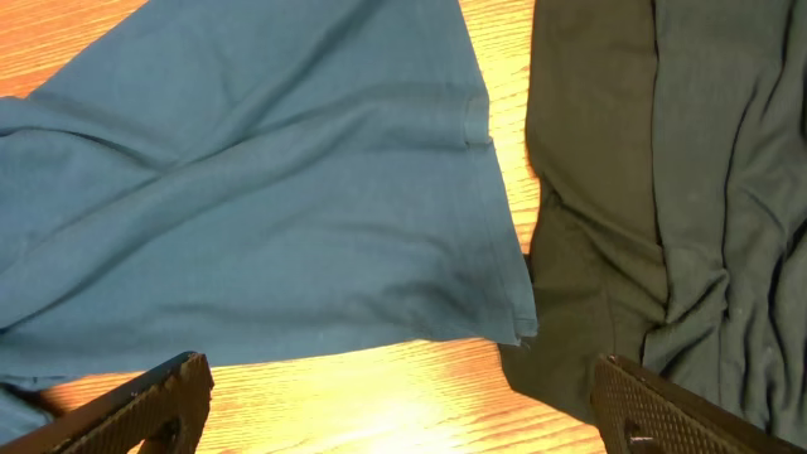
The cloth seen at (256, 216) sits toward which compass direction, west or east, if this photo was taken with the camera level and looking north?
West.

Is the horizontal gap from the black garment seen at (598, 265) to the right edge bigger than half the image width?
No.

